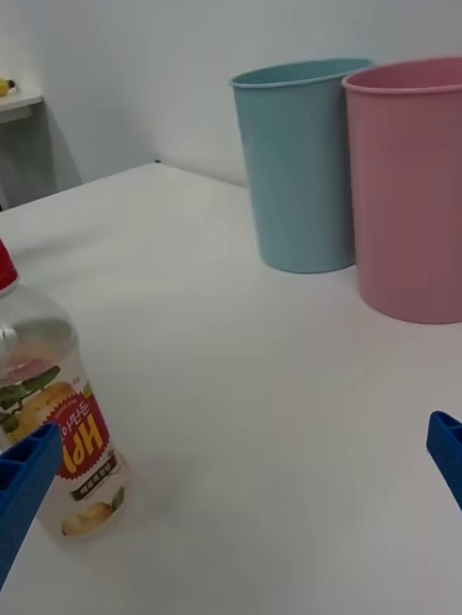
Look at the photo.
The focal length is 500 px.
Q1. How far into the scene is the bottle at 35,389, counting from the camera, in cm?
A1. 27.2 cm.

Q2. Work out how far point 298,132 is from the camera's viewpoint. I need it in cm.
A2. 51.0 cm.

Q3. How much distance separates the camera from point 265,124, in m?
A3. 0.523 m.

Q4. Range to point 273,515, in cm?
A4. 33.5 cm.

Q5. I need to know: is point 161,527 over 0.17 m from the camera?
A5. Yes.

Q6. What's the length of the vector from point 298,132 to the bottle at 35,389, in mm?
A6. 375 mm.

